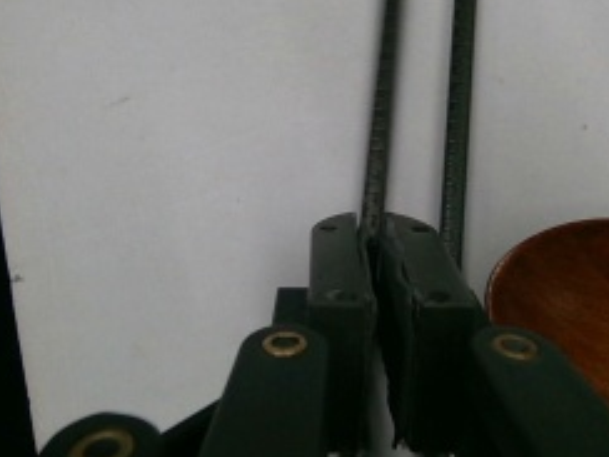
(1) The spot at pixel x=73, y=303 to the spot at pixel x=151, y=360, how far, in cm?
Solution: 2.1 centimeters
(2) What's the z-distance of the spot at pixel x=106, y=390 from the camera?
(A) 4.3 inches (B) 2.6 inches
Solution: A
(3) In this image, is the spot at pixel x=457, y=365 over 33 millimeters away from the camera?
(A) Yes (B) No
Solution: A
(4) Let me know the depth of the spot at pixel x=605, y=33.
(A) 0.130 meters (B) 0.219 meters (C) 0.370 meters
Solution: A
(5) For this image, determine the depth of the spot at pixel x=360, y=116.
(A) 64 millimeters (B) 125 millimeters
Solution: B
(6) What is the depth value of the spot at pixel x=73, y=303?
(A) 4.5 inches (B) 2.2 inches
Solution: A
